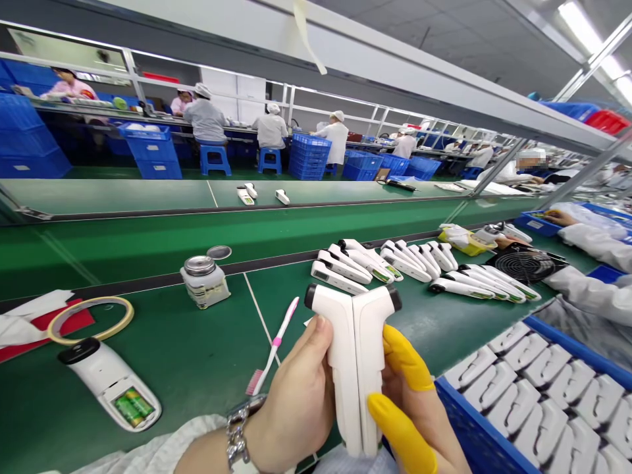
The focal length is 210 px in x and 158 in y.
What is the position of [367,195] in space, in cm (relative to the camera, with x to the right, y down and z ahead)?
(29.8, -30.9, 118.1)

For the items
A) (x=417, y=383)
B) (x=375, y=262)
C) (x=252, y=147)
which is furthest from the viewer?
(x=252, y=147)

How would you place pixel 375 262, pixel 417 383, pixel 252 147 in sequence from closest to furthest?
pixel 417 383
pixel 375 262
pixel 252 147

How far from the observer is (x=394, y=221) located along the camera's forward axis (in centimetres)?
128.6

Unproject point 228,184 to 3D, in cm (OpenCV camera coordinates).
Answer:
(-41.2, -32.7, 97.3)

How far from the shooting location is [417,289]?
1.635 ft

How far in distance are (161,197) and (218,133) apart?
2.57 m

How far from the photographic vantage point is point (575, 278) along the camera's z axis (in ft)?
1.86

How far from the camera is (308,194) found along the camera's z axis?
102.2 cm

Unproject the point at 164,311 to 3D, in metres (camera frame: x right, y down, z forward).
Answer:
(-0.259, 0.168, 0.347)

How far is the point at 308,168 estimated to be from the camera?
10.584 ft

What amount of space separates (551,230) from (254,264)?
1.32m

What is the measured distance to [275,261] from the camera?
47.8 centimetres

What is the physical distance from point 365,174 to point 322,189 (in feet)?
10.09

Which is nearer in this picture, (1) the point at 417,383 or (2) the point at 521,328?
(1) the point at 417,383

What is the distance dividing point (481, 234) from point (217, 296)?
0.76 m

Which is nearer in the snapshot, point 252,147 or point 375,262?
point 375,262

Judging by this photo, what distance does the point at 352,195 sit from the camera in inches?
45.54

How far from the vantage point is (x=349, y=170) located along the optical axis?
3917 mm

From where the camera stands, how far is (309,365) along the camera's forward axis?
0.14 metres

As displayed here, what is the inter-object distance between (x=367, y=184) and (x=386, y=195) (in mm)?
169

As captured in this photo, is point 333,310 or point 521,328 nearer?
point 333,310

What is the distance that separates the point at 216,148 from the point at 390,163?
3.02 metres
